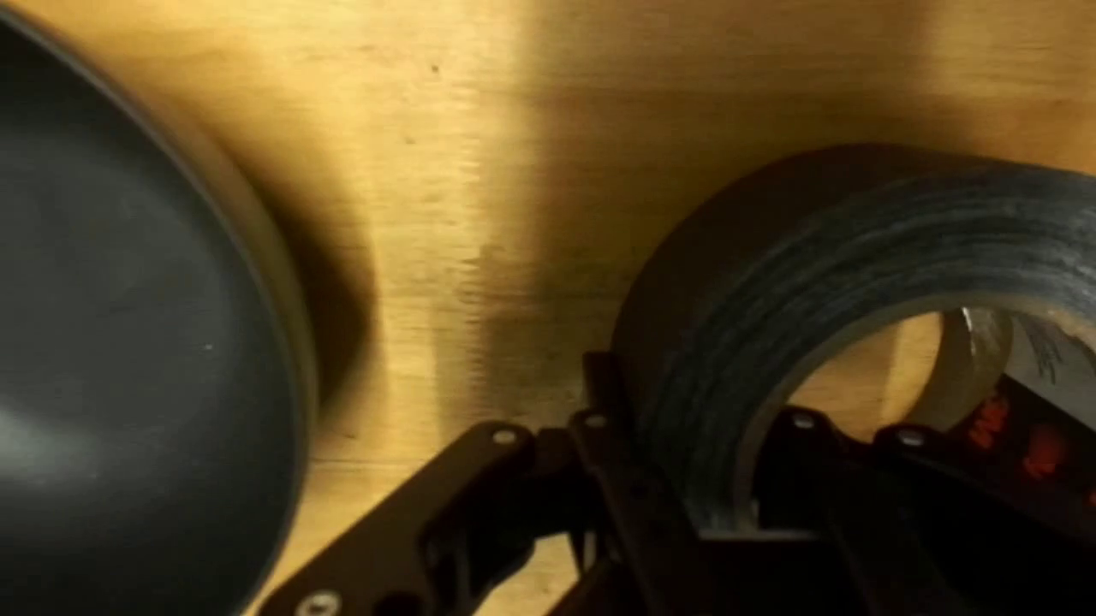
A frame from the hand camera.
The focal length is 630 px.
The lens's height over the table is 0.17 metres.
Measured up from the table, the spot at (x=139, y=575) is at 0.02 metres.
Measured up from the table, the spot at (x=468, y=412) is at 0.00 metres.
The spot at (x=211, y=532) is 0.02 metres above the table.
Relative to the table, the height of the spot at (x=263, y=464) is 0.02 metres.
